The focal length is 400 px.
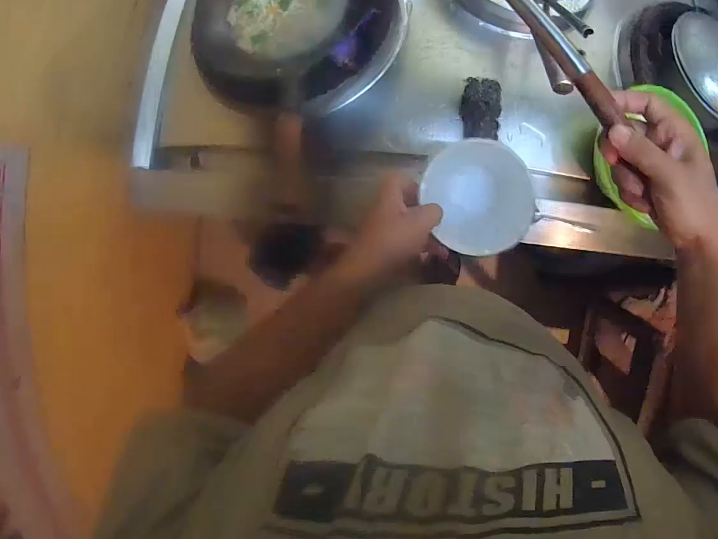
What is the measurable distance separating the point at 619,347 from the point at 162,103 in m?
1.103

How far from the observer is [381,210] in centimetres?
37.9

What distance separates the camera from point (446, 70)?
1.985ft

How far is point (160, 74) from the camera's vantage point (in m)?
0.638

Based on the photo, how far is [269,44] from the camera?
0.577 metres

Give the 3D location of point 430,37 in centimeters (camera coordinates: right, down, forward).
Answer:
(11.9, -41.3, 60.6)

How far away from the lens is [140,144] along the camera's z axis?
65.1 centimetres

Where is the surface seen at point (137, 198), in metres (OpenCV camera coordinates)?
(-0.586, -0.179, 0.908)

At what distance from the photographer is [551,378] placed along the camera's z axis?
26.4 cm

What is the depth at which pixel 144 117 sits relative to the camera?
64.4 centimetres

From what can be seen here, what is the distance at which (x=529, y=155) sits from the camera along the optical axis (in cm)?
61.7

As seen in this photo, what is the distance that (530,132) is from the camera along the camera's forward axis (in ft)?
1.943

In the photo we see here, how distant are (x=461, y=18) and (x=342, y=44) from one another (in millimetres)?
237

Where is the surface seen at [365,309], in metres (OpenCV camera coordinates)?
(0.006, 0.037, 0.371)
